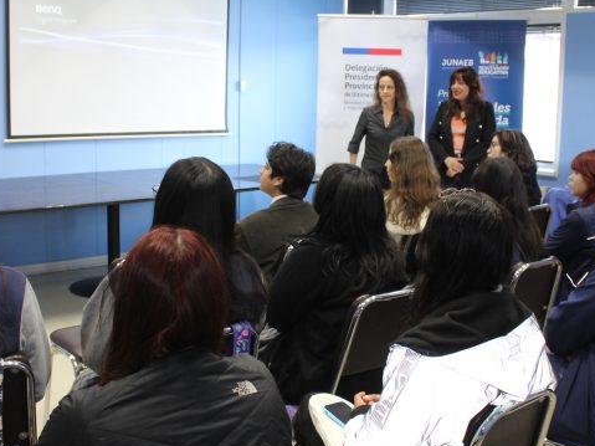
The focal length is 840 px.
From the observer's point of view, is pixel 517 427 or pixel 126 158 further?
pixel 126 158

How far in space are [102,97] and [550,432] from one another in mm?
4660

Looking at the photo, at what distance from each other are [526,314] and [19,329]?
3.96ft

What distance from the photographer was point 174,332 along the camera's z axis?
1411mm

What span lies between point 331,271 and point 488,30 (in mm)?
4716

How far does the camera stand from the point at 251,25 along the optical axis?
280 inches

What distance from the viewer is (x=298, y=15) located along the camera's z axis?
7.47 meters

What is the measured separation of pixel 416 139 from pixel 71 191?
2.36 m

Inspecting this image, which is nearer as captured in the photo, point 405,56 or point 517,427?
point 517,427

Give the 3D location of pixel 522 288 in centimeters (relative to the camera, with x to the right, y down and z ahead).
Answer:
(80, 23, 299)

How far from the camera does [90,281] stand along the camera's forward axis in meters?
5.87

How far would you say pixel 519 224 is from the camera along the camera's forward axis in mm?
3340

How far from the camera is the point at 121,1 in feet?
20.4

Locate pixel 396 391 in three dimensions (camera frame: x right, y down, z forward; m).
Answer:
(0.19, 0.33, 1.65)

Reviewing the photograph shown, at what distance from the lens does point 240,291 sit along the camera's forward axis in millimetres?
2398

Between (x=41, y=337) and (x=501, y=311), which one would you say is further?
(x=41, y=337)

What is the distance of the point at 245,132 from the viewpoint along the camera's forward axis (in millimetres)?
7251

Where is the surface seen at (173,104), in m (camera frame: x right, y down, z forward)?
(-0.99, -0.94, 6.71)

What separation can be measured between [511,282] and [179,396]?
1759 millimetres

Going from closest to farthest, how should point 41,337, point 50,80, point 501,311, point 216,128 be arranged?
point 501,311, point 41,337, point 50,80, point 216,128

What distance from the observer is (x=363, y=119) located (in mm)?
6127

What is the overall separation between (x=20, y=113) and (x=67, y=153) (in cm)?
47

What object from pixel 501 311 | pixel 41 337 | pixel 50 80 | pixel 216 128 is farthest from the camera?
pixel 216 128
